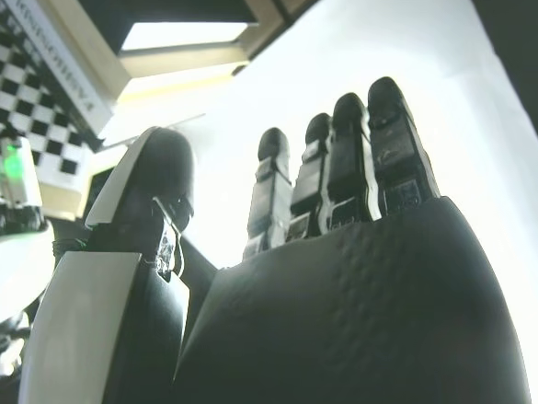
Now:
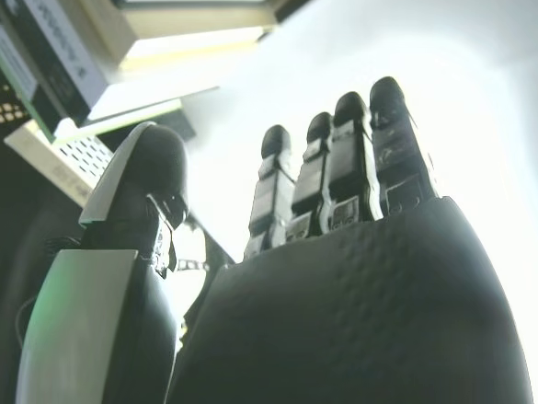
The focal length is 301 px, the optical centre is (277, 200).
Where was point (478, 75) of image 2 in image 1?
[426, 88]
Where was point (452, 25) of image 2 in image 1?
[398, 48]
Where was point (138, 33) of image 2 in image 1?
[132, 74]
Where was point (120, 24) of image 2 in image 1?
[118, 68]
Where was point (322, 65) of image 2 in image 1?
[294, 90]
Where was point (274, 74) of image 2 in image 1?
[254, 100]
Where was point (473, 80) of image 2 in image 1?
[422, 92]
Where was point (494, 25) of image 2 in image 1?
[433, 45]
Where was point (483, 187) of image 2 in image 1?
[446, 185]
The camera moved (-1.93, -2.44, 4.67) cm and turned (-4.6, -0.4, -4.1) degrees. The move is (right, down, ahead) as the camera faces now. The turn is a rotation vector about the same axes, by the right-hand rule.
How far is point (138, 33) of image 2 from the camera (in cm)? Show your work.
In image 1: (132, 74)
Lens distortion: small
Corrected for the turn = (132, 74) rotated by (4.6, 0.4, 4.1) degrees = (139, 35)
Parallax in y = 35 - 33 = 2 px, too small to triangulate
Depth: about 18.3 cm
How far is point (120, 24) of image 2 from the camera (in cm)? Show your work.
In image 1: (118, 68)
Lens distortion: small
Corrected for the turn = (118, 68) rotated by (4.6, 0.4, 4.1) degrees = (125, 27)
Parallax in x = 125 - 120 = 5 px, too small to triangulate
Depth: about 18.2 cm
